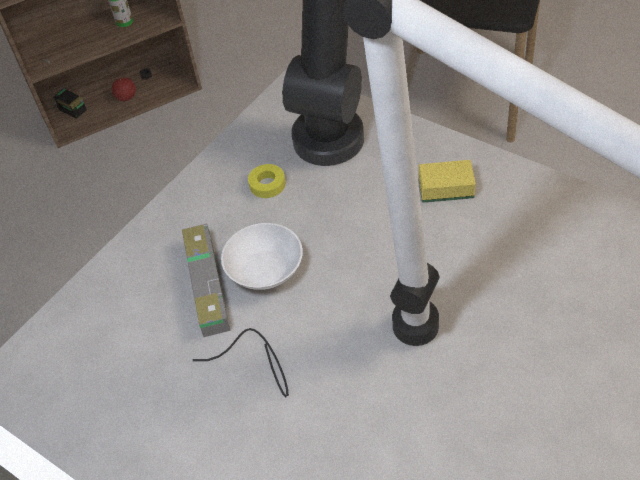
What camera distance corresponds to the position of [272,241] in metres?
1.44

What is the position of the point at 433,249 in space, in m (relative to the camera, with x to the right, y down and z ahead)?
(0.182, 0.015, 1.419)

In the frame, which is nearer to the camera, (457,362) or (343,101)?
(457,362)

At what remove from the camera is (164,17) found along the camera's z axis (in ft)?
9.67

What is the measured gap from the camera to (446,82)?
10.009 feet

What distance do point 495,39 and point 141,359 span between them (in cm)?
223.3

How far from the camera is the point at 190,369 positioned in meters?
1.32

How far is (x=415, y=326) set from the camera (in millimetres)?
1288

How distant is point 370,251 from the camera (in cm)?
142.9

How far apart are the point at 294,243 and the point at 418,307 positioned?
274mm

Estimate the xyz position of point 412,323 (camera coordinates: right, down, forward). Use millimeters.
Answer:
(134, 121, 1285)

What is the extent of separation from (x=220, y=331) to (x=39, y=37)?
76.75 inches

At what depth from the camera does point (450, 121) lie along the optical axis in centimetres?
292.7

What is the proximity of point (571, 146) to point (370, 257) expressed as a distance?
5.220 feet

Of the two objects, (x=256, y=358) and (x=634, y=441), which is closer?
(x=634, y=441)

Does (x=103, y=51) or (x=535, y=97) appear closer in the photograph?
(x=535, y=97)

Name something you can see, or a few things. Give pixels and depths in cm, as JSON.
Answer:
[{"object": "box", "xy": [205, 281], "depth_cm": 137.6}, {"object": "sponge", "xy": [446, 181], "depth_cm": 146.0}]

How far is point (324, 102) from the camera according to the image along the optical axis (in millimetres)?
1458
